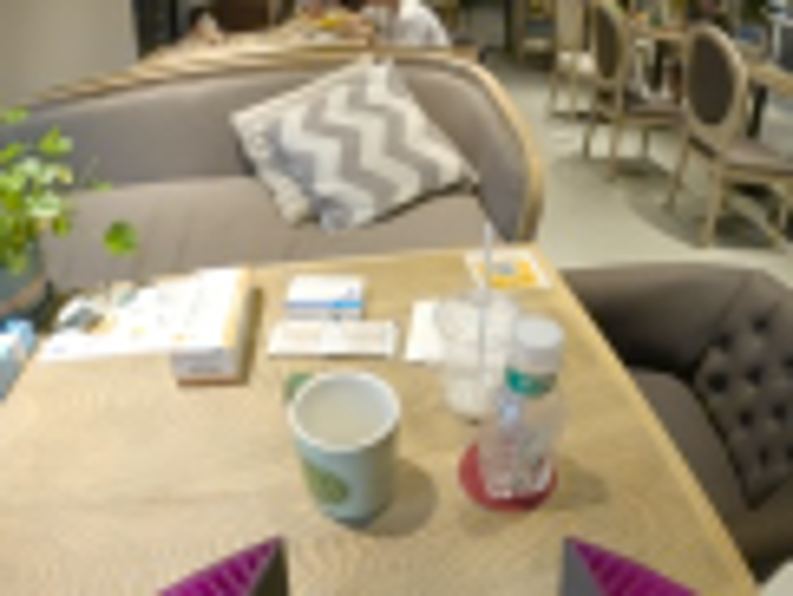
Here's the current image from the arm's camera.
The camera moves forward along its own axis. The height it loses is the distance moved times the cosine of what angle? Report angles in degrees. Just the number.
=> 55
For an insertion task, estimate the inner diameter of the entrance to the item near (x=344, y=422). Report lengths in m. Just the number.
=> 0.079
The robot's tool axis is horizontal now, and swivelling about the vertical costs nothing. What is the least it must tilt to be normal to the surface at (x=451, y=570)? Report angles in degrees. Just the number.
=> 90
